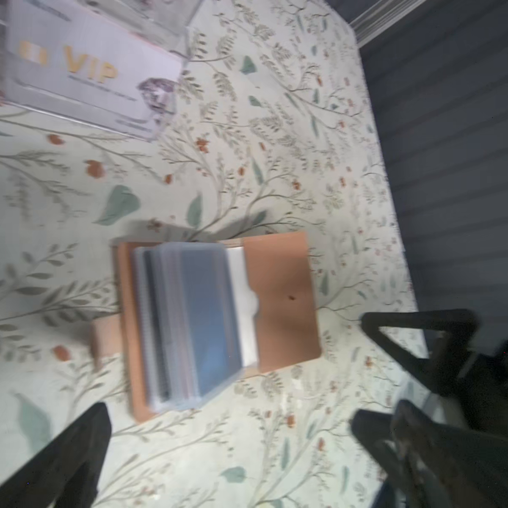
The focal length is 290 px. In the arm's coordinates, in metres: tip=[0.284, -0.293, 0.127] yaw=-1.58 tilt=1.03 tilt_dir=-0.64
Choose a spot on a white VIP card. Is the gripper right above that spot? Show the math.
White VIP card: pixel (84, 71)
Spot straight below the gripper: (114, 389)
Gap right in the picture ≈ -0.051 m
Gap up in the picture ≈ 0.160 m
Picture right, in the arm's axes = (cos(yaw), sin(yaw)) = (cos(-1.58), sin(-1.58)) = (-0.009, -1.000)
Picture up, in the arm's axes = (-sin(yaw), cos(yaw)) = (1.000, -0.009)
Move = gap right × picture right + gap up × picture up = -0.051 × (-0.009, -1.000) + 0.160 × (1.000, -0.009) = (0.160, 0.050) m
New position = tip + move = (0.284, -0.293) + (0.160, 0.050) = (0.444, -0.243) m
Length of the move = √(0.160² + 0.050²) = 0.168 m
Lined up (within 0.02 m)? 0.168 ≥ 0.02, so no
